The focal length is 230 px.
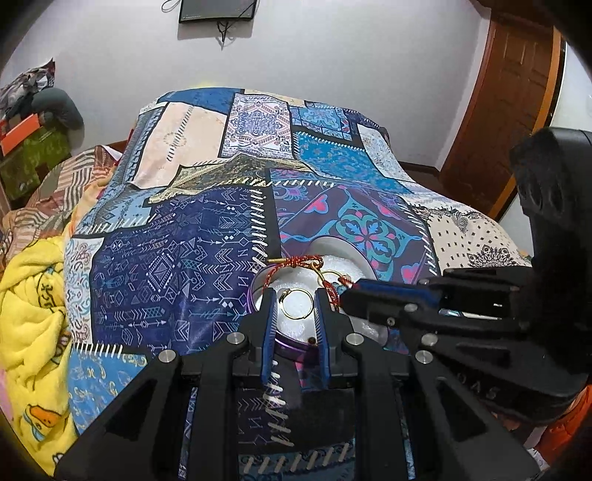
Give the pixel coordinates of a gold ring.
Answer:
[296, 303]

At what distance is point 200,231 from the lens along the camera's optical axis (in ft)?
0.634

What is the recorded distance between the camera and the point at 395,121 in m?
1.479

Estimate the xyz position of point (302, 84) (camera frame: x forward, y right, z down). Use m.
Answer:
(1.153, 0.035, -0.937)

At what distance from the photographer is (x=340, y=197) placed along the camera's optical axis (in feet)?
0.870

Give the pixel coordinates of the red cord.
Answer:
(296, 262)

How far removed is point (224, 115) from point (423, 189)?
54.6 centimetres

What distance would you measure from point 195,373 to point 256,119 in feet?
2.009

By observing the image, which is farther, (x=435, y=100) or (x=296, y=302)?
(x=435, y=100)

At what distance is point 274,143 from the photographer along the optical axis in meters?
0.505

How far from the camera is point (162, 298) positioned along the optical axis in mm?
152

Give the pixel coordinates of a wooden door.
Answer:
[510,99]

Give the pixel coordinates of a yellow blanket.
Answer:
(33, 315)

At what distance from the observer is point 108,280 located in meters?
0.165

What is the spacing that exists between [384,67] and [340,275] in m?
1.622

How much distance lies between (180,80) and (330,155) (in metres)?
1.070

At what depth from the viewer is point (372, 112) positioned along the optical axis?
1387 mm

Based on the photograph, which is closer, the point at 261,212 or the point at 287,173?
the point at 261,212

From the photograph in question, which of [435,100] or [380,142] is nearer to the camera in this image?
[380,142]

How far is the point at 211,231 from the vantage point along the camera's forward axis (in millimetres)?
200

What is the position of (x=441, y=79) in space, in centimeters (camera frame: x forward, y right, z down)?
(121.7, 116.7, -128.8)
